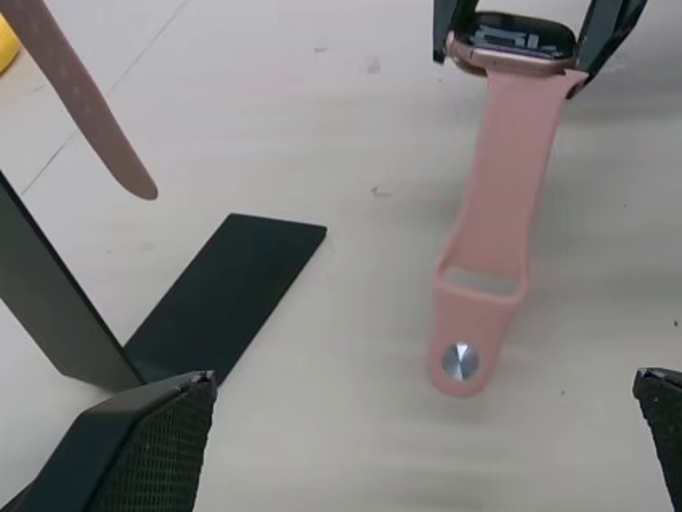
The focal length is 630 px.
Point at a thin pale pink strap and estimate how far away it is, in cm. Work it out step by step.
Pixel: (488, 243)
Opposite edges: (451, 393), (536, 77)
Apparent span = √((536 − 451)² + (393 − 77)²) = 327 px
Real span ≈ 9.6 cm
Depth = focal length × real span ÷ apparent span = 630 × 9.6 ÷ 327 = 18.5 cm
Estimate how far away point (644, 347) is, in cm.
22.3
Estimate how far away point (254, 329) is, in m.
0.27
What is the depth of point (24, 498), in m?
0.06
